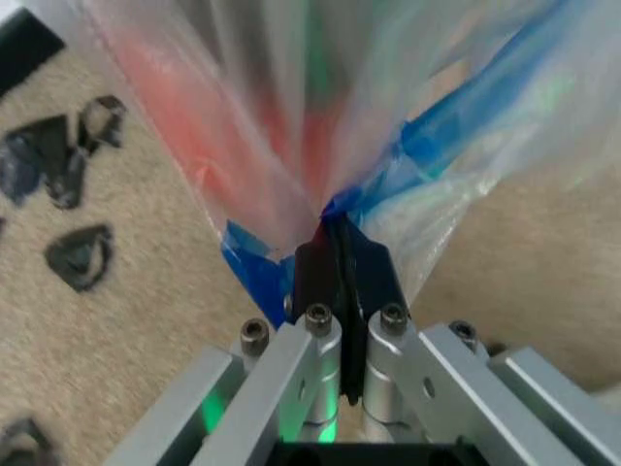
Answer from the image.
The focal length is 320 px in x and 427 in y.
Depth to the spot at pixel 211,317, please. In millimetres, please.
The spot at pixel 211,317 sits about 347 mm away.
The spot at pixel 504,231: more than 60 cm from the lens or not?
No.
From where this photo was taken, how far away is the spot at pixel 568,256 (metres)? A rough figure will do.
About 0.38 m from the camera.
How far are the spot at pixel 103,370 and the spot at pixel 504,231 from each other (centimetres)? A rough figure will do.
About 47 cm, straight-line.
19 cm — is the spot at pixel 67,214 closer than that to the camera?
No.
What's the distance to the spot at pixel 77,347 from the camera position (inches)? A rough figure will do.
About 13 in.
